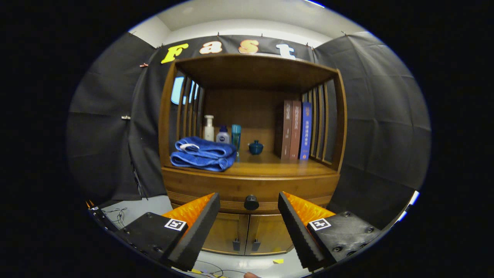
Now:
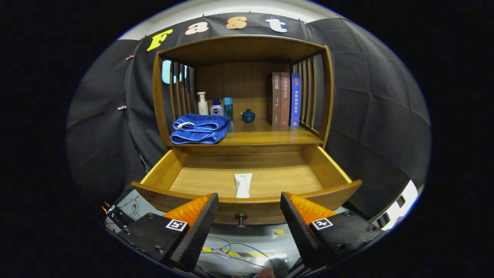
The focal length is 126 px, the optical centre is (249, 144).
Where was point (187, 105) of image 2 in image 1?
[193, 129]
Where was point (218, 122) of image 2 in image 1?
[226, 149]
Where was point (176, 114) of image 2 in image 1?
[181, 135]
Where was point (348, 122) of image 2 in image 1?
[353, 152]
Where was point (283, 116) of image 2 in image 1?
[293, 148]
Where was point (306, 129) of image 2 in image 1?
[316, 161]
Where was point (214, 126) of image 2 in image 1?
[221, 153]
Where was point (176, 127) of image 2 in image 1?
[178, 147]
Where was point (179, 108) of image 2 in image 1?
[184, 130]
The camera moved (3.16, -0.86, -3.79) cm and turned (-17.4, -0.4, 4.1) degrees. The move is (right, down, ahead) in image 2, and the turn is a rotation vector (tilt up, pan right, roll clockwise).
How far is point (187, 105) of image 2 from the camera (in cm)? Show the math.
Same point in image 1: (193, 129)
Lens distortion: too large to triangulate
Depth by eye ≈ 52.9 cm
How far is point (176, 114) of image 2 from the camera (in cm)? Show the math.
Same point in image 1: (181, 135)
Lens distortion: too large to triangulate
Depth by eye ≈ 43.7 cm
